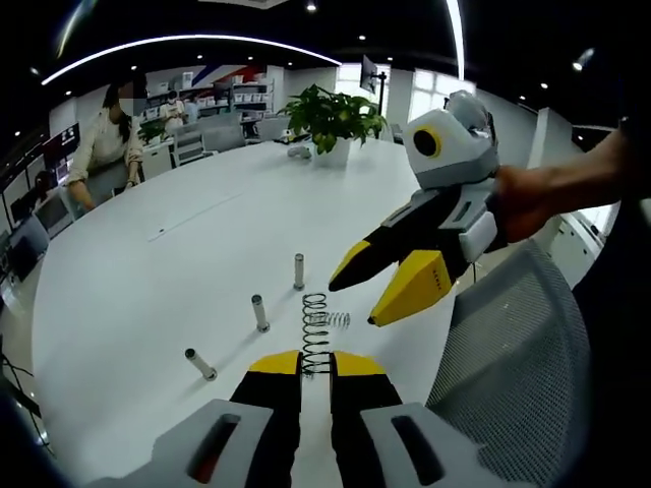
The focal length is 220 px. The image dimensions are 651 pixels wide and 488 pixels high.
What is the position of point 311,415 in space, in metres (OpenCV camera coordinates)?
(-0.008, 0.162, 0.171)

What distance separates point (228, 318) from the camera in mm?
256

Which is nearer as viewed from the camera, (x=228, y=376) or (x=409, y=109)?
(x=228, y=376)

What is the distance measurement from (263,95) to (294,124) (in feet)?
20.243

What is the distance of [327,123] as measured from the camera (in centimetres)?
66.6

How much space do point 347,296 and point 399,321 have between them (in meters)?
0.083

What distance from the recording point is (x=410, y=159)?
0.169 meters

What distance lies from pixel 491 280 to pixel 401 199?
40.2cm

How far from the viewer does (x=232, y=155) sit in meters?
0.972

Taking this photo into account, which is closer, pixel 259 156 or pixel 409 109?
pixel 259 156

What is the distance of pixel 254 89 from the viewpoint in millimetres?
4672

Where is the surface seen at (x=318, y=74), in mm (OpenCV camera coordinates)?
(-37, -5491, 4894)

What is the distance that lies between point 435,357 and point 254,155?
3.502 feet

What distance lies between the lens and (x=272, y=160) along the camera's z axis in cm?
86.6

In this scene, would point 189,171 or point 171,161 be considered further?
point 171,161

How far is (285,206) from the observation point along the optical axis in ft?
1.664

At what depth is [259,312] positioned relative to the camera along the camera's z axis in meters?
0.224
